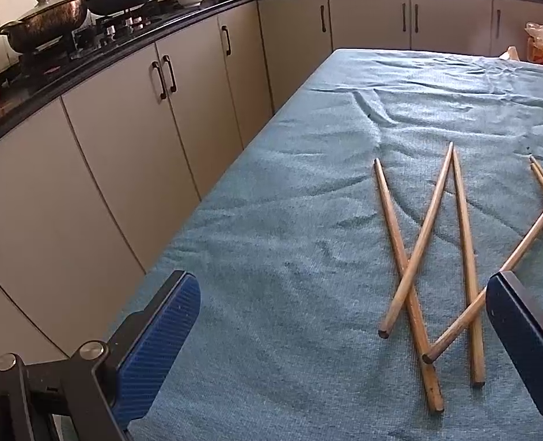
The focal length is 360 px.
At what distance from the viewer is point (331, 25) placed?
1414 mm

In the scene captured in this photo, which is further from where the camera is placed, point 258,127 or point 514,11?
point 258,127

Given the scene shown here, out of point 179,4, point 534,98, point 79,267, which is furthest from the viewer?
point 179,4

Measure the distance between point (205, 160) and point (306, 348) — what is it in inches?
48.94

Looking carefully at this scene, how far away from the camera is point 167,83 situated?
1068mm

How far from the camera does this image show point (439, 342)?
167 mm

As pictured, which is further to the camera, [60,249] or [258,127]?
[258,127]

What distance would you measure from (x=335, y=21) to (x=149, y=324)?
1.63 metres

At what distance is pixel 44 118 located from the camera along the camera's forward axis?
690 millimetres

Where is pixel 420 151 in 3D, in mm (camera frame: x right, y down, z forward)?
(148, -68, 328)

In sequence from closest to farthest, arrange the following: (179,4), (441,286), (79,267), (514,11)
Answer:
(441,286)
(79,267)
(514,11)
(179,4)

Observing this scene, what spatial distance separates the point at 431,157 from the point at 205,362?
10.73 inches

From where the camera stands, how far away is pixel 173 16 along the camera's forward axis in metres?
1.11

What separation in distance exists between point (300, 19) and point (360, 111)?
130.7cm

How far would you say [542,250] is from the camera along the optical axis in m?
0.21

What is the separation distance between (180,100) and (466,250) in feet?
3.68

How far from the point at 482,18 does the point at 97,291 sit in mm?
1737

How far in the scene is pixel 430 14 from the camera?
1.20 m

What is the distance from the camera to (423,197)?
27.5 cm

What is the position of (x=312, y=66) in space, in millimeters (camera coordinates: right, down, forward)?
(181, -742, 1595)

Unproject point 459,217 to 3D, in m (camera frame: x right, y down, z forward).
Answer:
(0.145, 0.001, 0.248)

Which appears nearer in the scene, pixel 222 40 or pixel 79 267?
pixel 79 267

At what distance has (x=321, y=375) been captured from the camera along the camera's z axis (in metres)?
0.18
